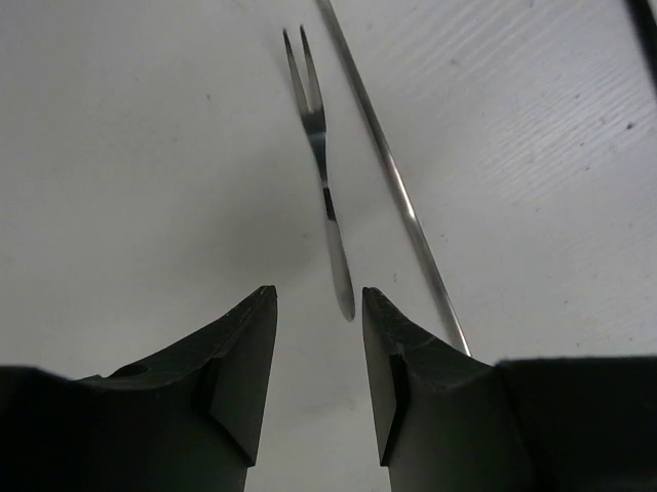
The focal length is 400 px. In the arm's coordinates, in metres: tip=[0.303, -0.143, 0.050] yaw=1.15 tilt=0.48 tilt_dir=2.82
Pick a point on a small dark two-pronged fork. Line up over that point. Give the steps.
Small dark two-pronged fork: pixel (311, 110)
Spot straight below the gripper: (322, 255)
Offset right in the image ≈ -0.003 m
Offset up in the image ≈ 0.062 m
Image right, in the arm's axes = (cos(yaw), sin(yaw)) = (cos(1.15), sin(1.15)) = (0.408, 0.913)
Image up, in the arm's axes = (-sin(yaw), cos(yaw)) = (-0.913, 0.408)
Move = offset right × image right + offset up × image up = -0.003 × (0.408, 0.913) + 0.062 × (-0.913, 0.408) = (-0.058, 0.023) m
Goal = tip + move = (0.303, -0.143) + (-0.058, 0.023) = (0.245, -0.120) m
Distance to move = √((-0.058)² + 0.023²) = 0.062 m
Already lined up (within 0.02 m)? 0.062 ≥ 0.02, so no
